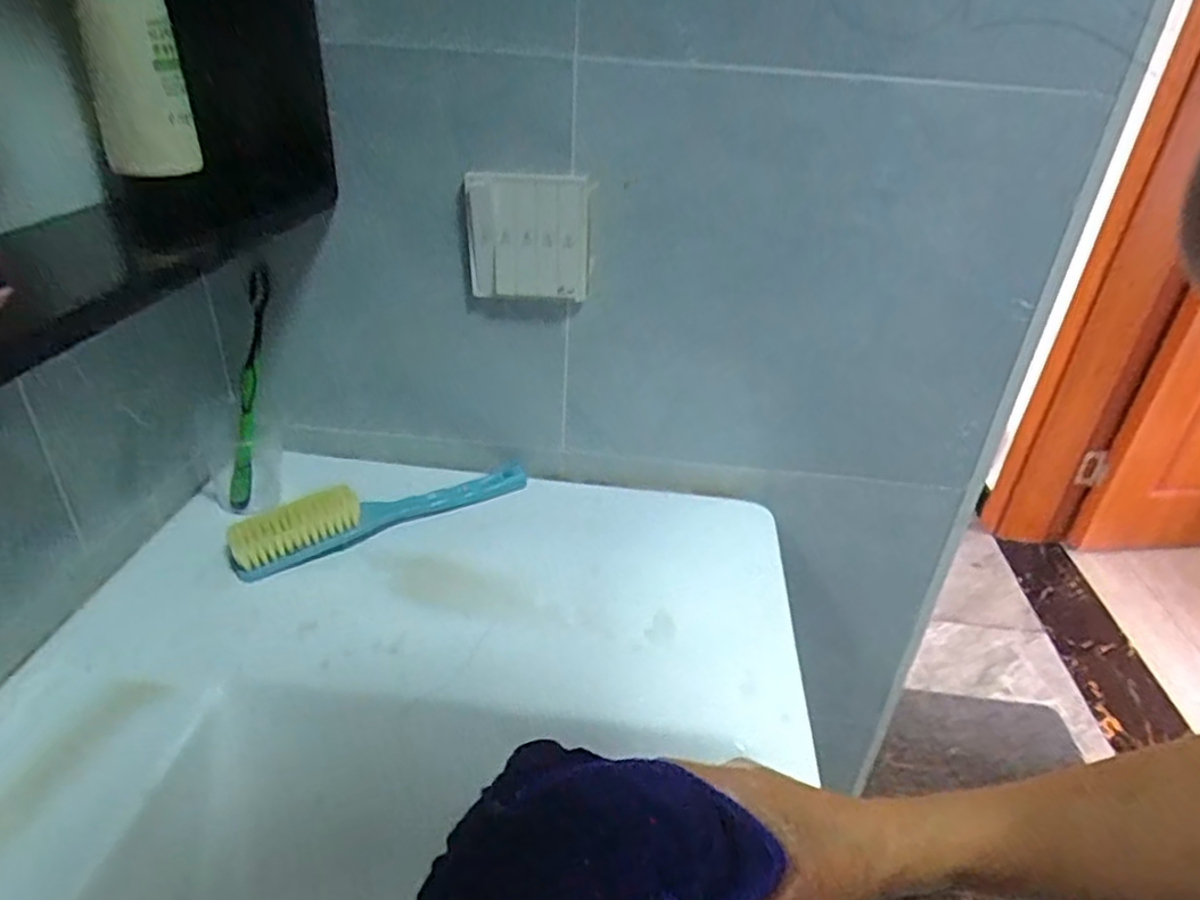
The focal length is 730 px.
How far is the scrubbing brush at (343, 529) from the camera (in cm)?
56.3
